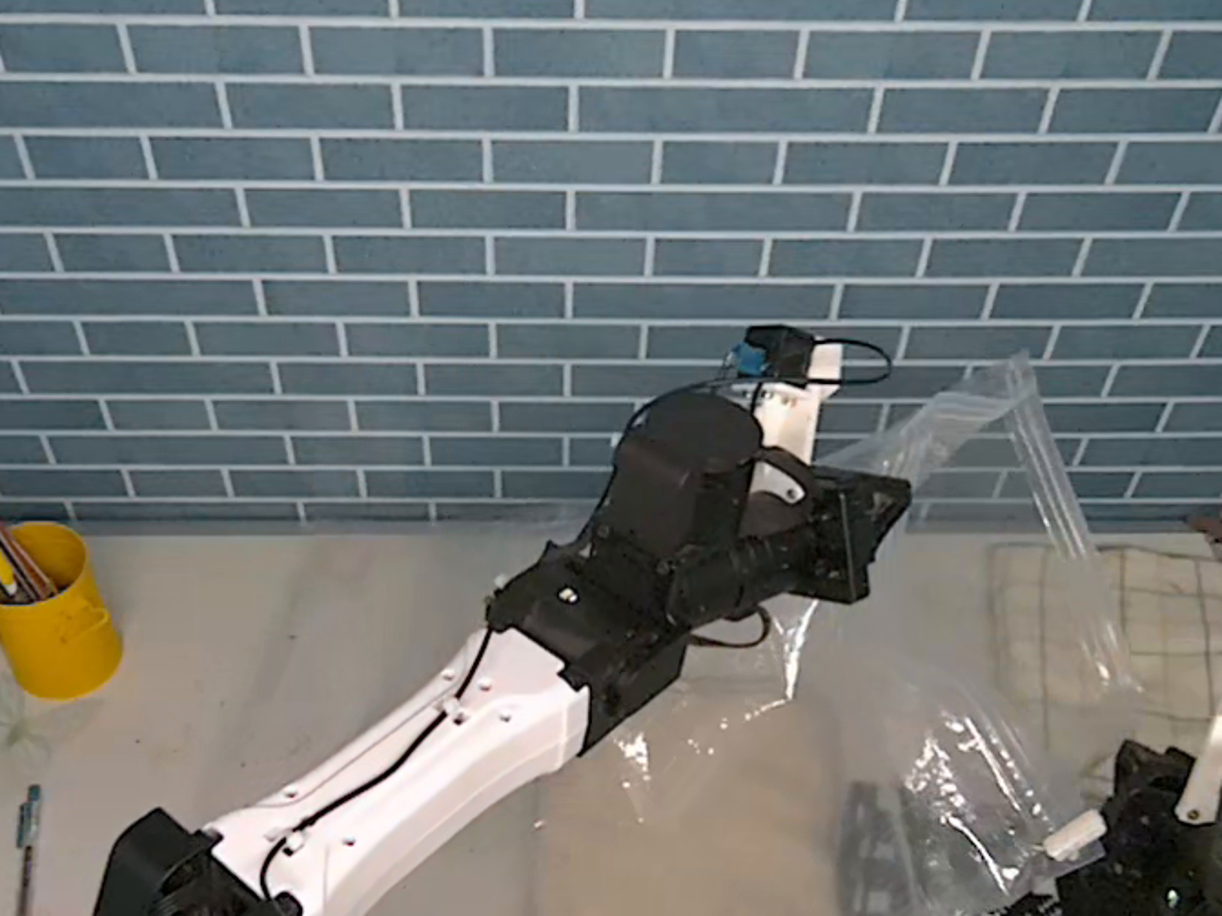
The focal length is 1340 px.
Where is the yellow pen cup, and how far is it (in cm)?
(62, 645), 105.8 cm
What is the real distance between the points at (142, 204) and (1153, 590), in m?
0.871
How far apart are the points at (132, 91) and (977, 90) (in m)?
0.593
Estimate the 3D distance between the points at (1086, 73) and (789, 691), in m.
0.495
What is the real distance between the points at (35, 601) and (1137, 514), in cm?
98.4
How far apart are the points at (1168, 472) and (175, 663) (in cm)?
90.5
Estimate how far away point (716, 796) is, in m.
0.868
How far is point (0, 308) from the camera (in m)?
1.088
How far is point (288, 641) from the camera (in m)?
1.140
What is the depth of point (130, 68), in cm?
93.2
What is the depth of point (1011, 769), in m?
0.719
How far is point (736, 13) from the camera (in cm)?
90.3
